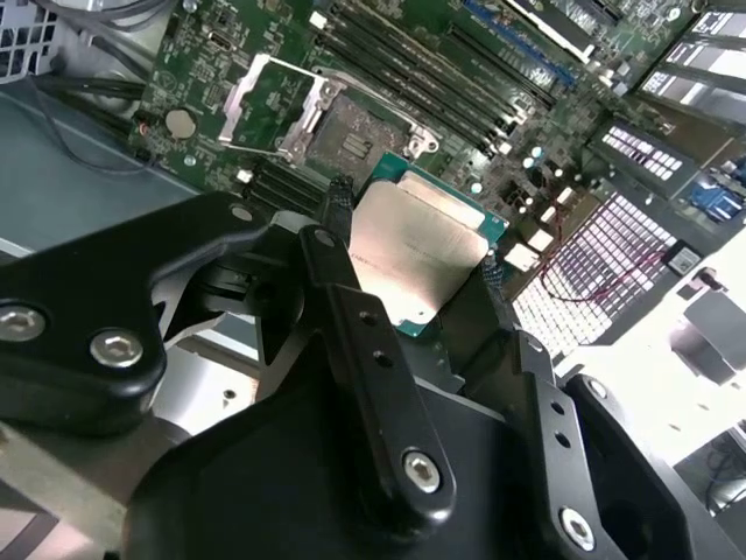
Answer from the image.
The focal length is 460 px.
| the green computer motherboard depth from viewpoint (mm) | 318 |
